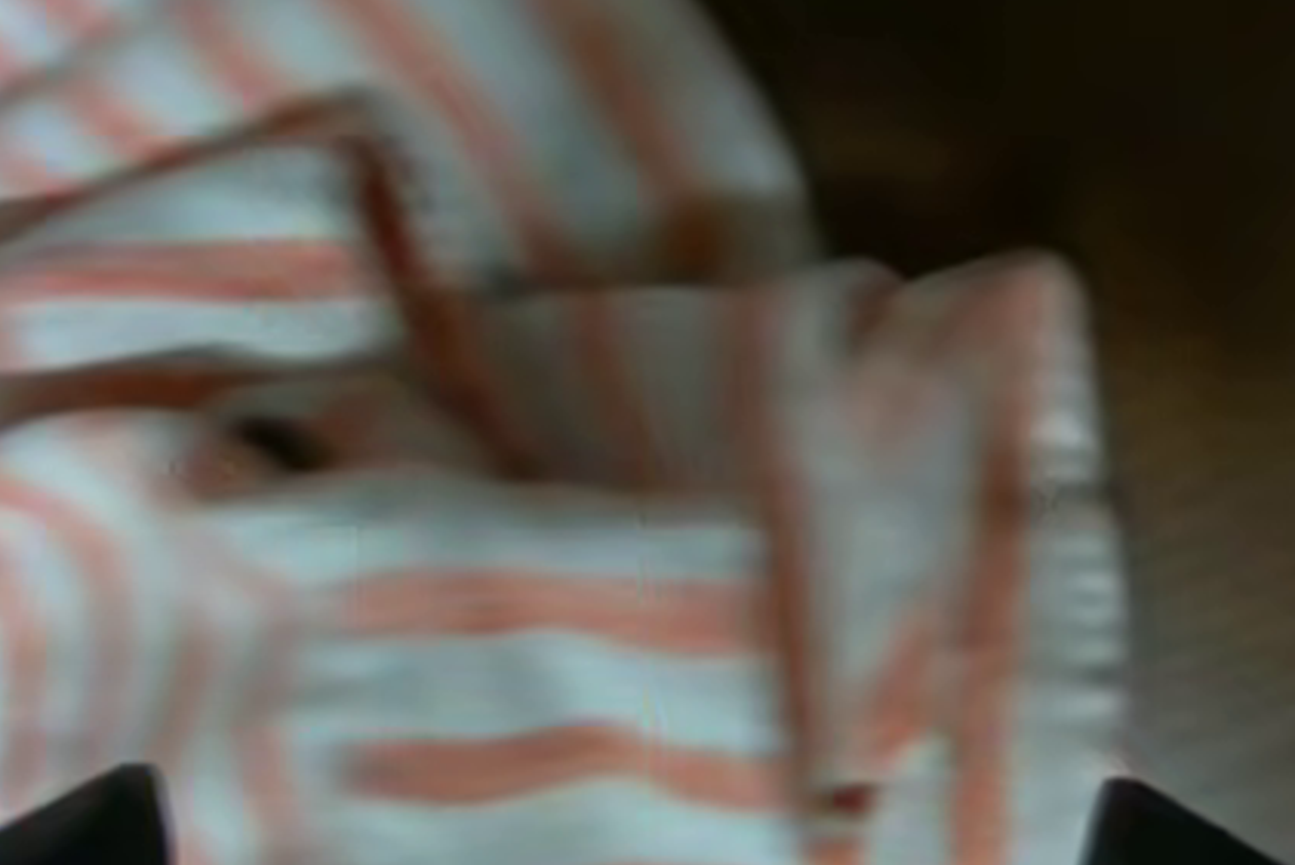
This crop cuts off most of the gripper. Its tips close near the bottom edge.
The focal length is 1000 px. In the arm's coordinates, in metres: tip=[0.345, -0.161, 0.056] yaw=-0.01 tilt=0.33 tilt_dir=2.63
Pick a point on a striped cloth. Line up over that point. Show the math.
Striped cloth: at (598, 657)
Spot straight below the gripper: (753, 604)
Offset right in the image ≈ -0.018 m
Offset up in the image ≈ -0.002 m
Image right, in the arm's axes = (cos(yaw), sin(yaw)) = (cos(-0.01), sin(-0.01)) = (1.000, -0.010)
Image up, in the arm's axes = (-sin(yaw), cos(yaw)) = (0.010, 1.000)
Move = offset right * image right + offset up * image up = -0.018 * (1.000, -0.010) + (-0.002) * (0.010, 1.000) = (-0.018, -0.002) m
New position = tip + move = (0.345, -0.161) + (-0.018, -0.002) = (0.327, -0.163) m
Length of the move = sqrt((-0.018)^2 + (-0.002)^2) = 0.018 m
Lined up before the move (within 0.02 m)? 0.018 < 0.02, so yes
